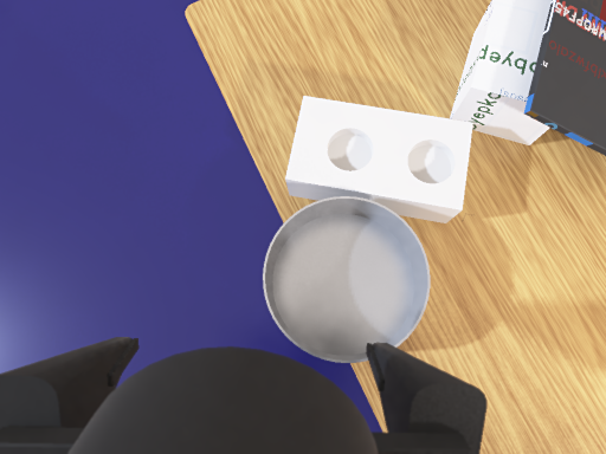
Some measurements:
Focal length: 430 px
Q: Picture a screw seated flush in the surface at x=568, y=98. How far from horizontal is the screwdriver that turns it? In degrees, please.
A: 71
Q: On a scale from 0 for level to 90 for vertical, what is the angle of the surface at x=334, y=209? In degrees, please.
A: 88
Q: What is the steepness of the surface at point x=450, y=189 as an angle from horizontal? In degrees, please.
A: 0
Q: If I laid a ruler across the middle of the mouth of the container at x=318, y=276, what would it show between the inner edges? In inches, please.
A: 3
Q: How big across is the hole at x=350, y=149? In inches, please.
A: 1
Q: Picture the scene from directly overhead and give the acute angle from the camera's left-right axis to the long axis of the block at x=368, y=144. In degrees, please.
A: 11
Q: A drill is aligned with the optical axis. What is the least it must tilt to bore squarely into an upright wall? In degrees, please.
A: 77
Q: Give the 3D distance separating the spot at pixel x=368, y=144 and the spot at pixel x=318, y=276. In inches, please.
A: 3
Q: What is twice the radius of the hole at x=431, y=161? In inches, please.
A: 1
